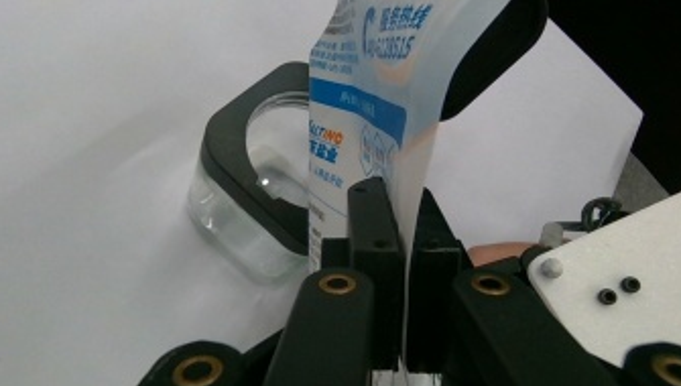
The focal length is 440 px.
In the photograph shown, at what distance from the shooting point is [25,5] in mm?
251

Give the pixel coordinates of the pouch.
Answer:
[373, 98]

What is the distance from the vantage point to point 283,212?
0.571 ft

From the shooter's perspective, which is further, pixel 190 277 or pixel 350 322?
pixel 190 277

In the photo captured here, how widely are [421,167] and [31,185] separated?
0.210 m

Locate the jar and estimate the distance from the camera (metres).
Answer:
(251,204), 0.175 metres

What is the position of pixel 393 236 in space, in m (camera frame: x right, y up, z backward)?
(0.010, -0.009, -0.087)

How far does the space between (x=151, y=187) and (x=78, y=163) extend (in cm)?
3.7

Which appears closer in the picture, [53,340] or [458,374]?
[458,374]

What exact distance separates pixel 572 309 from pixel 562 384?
75mm

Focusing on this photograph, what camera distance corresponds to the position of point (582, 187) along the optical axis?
0.389m

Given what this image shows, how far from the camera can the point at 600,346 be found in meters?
0.114

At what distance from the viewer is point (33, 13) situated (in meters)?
0.251

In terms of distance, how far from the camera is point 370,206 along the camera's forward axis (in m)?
0.099

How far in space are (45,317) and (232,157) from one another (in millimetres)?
117

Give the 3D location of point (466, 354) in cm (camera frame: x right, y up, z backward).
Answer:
(2.1, -2.7, -7.3)

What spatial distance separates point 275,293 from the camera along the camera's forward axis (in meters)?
0.243

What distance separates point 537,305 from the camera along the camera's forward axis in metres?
0.068

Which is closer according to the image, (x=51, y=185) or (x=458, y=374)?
(x=458, y=374)
